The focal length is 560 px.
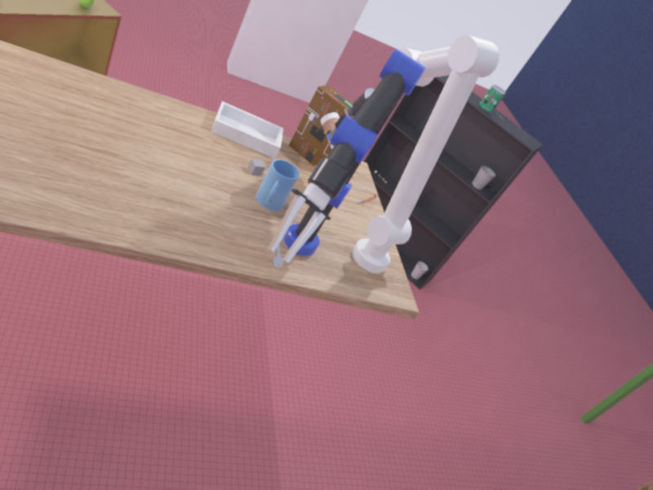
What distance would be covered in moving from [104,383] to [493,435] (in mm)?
1676

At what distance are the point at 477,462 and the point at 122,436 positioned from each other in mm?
1446

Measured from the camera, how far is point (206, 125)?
1636 mm

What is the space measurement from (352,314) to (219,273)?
151.0cm

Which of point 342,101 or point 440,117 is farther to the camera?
point 342,101

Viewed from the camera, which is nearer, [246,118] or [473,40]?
[473,40]

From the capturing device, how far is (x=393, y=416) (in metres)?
2.344

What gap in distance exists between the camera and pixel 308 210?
4.430 feet

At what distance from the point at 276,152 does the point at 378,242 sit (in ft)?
1.486

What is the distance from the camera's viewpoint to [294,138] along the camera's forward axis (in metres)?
1.750

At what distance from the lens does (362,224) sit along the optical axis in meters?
1.635

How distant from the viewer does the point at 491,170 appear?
276.8 cm

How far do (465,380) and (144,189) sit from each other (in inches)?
76.68

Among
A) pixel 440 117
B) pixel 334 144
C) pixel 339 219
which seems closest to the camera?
pixel 334 144

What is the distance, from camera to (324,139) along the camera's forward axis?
169.4cm

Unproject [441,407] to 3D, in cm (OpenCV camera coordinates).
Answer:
(51.5, 72.3, 251.1)

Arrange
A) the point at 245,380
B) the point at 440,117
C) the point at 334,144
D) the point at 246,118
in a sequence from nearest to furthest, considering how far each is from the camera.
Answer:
the point at 334,144, the point at 440,117, the point at 246,118, the point at 245,380

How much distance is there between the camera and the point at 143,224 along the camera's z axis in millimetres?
1228

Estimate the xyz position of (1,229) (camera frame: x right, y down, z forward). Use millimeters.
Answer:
(-622, -29, 1077)

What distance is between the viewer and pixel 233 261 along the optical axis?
1272mm

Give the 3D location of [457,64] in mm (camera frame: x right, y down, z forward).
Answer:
(283, -390, 1215)

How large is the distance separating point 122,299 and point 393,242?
3.967 feet

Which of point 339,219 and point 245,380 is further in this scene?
point 245,380
